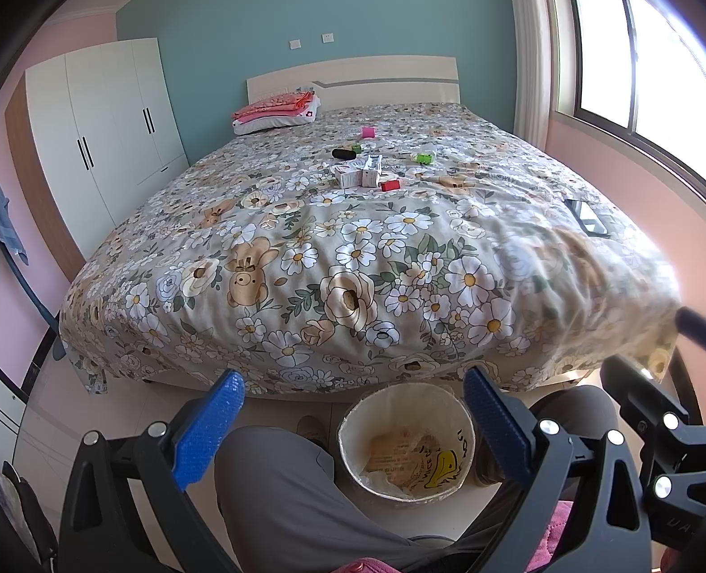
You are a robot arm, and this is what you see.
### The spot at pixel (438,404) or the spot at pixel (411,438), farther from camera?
spot at pixel (411,438)

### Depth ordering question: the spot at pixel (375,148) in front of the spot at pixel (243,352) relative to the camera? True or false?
false

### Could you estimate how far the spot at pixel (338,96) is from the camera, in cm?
187.4

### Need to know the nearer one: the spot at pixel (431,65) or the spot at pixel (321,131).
spot at pixel (321,131)

